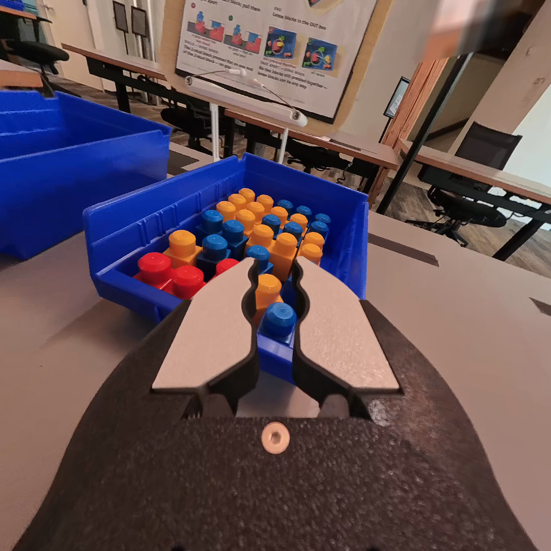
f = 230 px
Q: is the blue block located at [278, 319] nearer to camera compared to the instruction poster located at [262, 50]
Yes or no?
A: yes
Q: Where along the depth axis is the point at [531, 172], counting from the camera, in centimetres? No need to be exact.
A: 352 cm
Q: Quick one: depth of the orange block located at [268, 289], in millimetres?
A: 214 mm
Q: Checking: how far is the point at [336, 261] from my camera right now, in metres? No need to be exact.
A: 0.32 m
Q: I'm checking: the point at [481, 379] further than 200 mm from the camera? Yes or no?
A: yes
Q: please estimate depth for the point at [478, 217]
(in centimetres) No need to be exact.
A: 187 cm
